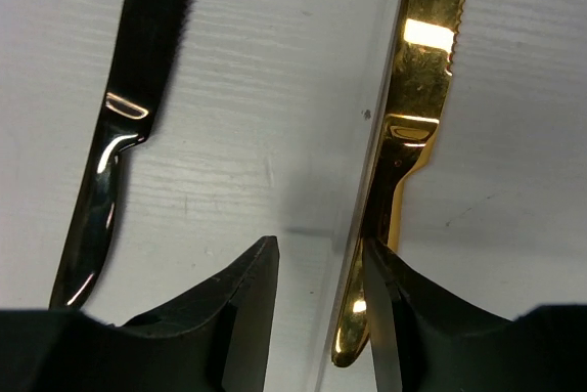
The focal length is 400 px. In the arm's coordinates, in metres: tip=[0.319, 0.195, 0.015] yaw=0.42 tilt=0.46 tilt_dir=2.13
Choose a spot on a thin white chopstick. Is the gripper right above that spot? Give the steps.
Thin white chopstick: pixel (368, 172)
Where the gripper would land: (320, 232)
Gap right in the picture ≈ 0.017 m
Gap up in the picture ≈ 0.026 m
Picture right, in the arm's axes = (cos(yaw), sin(yaw)) = (cos(0.42), sin(0.42)) = (0.913, 0.408)
Picture up, in the arm's axes = (-sin(yaw), cos(yaw)) = (-0.408, 0.913)
Move = gap right × picture right + gap up × picture up = 0.017 × (0.913, 0.408) + 0.026 × (-0.408, 0.913) = (0.005, 0.031) m
Target = tip + move = (0.319, 0.195) + (0.005, 0.031) = (0.324, 0.226) m
Length of the move = √(0.005² + 0.031²) = 0.031 m
Lined up (within 0.02 m)? 0.031 ≥ 0.02, so no
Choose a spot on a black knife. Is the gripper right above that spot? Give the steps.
Black knife: pixel (119, 130)
Where the gripper would land: (320, 232)
Gap right in the picture ≈ -0.072 m
Gap up in the picture ≈ 0.042 m
Picture right, in the arm's axes = (cos(yaw), sin(yaw)) = (cos(0.42), sin(0.42)) = (0.913, 0.408)
Picture up, in the arm's axes = (-sin(yaw), cos(yaw)) = (-0.408, 0.913)
Move = gap right × picture right + gap up × picture up = -0.072 × (0.913, 0.408) + 0.042 × (-0.408, 0.913) = (-0.083, 0.009) m
Target = tip + move = (0.319, 0.195) + (-0.083, 0.009) = (0.236, 0.204) m
Length of the move = √((-0.083)² + 0.009²) = 0.083 m
Lined up (within 0.02 m)? 0.083 ≥ 0.02, so no
